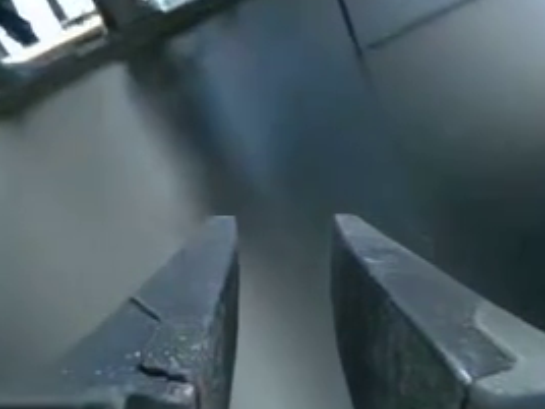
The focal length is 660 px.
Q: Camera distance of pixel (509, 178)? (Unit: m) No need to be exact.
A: 0.32
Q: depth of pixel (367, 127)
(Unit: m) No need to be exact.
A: 0.40
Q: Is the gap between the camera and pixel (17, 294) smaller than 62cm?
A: yes
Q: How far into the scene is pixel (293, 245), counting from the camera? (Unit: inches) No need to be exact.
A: 13
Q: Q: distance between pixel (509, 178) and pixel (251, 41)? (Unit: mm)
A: 313
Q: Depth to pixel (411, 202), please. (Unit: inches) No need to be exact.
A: 13
